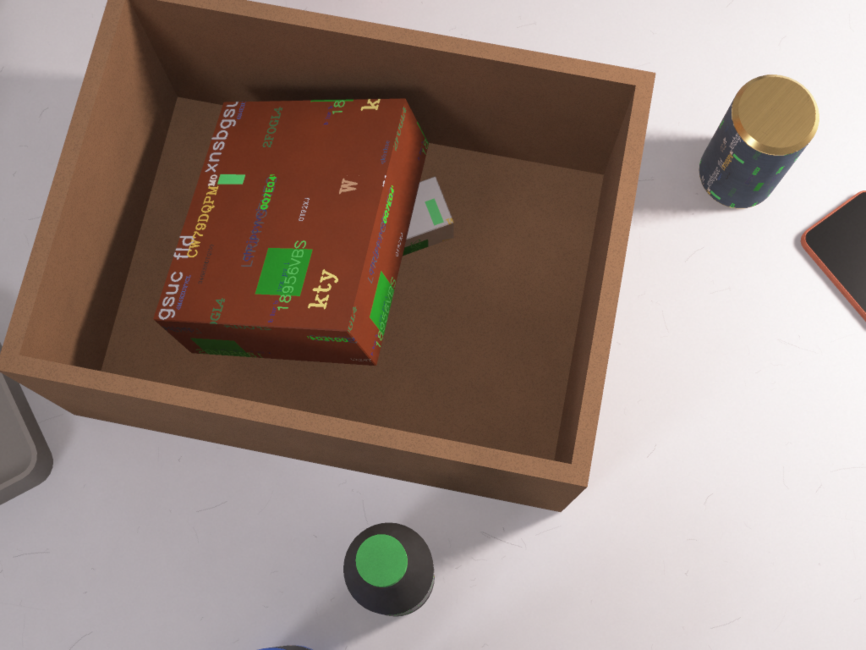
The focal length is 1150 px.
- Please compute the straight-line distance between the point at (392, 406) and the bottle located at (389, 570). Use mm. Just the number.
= 268
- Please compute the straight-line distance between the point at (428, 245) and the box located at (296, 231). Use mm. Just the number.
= 151
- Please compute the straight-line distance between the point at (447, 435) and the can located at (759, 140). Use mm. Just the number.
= 330
